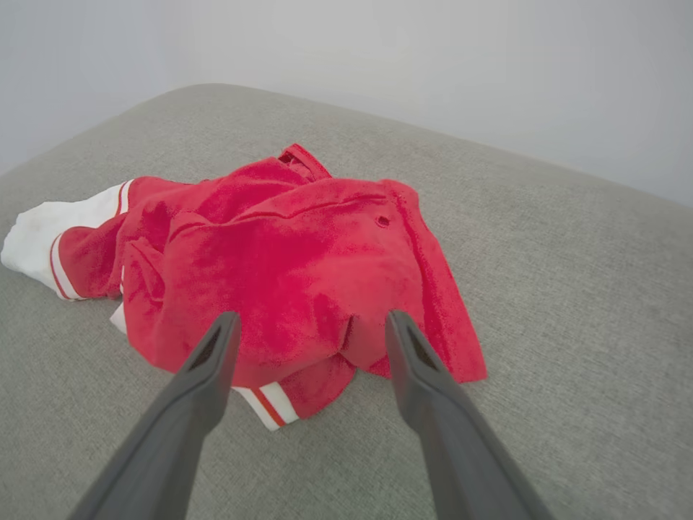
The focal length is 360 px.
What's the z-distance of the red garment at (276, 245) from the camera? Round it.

17 cm.

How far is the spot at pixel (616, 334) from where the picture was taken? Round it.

21 cm.

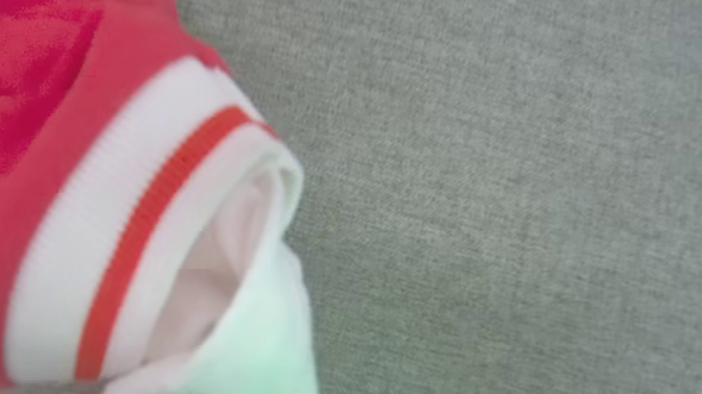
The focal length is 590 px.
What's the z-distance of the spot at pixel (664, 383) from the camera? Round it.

17 cm.

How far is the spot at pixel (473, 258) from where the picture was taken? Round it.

16 cm.

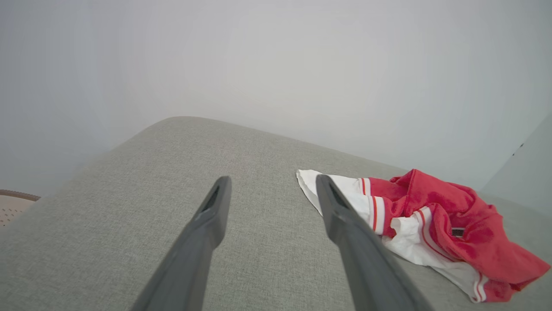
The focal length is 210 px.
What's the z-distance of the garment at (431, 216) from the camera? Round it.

27 cm.

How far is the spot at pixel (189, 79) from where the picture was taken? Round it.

64 cm.

